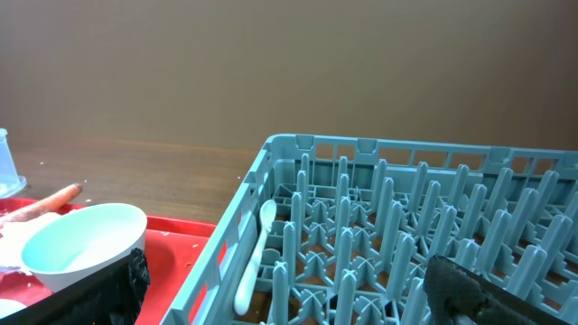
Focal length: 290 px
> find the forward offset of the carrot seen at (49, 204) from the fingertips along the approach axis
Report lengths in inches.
The carrot seen at (49, 204) is 10.4 in ahead.
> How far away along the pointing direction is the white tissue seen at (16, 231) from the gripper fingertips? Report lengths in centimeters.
20.4 cm ahead.
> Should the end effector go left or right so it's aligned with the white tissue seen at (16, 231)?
Easy: left.
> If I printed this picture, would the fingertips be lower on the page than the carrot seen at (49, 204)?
Yes.
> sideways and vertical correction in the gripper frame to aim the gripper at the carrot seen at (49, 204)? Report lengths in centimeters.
Aligning the claw with the carrot seen at (49, 204) in the end effector's frame takes 32.9 cm to the left and 14.9 cm down.
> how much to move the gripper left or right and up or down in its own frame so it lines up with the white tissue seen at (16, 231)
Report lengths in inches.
Move 12.6 in to the left and 5.8 in down.
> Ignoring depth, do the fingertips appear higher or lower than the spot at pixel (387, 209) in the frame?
In the frame, the fingertips appear lower than the spot at pixel (387, 209).
